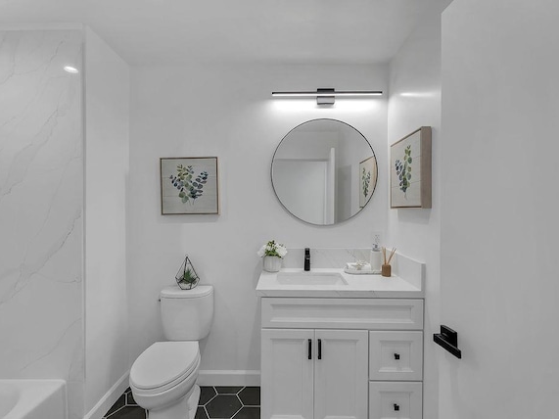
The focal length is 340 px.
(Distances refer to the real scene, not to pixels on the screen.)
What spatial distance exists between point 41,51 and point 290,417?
8.45 ft

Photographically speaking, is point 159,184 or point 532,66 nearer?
point 532,66

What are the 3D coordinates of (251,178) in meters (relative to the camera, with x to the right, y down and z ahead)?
(-0.22, -0.24, 2.58)

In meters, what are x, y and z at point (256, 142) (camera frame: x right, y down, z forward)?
(-0.18, -0.51, 2.59)

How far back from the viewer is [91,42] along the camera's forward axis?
6.74 ft

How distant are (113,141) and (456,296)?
7.34 feet

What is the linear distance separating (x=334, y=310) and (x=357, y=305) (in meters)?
0.14

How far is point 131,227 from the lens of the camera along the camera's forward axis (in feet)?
8.45

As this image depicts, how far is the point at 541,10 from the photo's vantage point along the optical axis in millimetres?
735

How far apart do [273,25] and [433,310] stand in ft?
6.11

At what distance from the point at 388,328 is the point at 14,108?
2534mm

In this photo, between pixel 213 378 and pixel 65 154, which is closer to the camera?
pixel 65 154

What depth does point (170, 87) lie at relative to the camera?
2.58 meters

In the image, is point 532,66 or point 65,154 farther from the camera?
point 65,154

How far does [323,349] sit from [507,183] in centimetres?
144

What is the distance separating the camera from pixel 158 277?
2.58 m

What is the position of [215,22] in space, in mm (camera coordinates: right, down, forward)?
(-375, -1105, 1991)

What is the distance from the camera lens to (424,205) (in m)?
1.84

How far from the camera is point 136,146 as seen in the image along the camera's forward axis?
2571 mm

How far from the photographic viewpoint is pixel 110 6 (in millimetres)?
1830

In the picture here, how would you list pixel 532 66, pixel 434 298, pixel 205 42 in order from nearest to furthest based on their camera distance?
pixel 532 66 → pixel 434 298 → pixel 205 42

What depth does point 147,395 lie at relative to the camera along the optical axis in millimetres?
1722

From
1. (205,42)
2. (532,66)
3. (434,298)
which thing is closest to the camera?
(532,66)
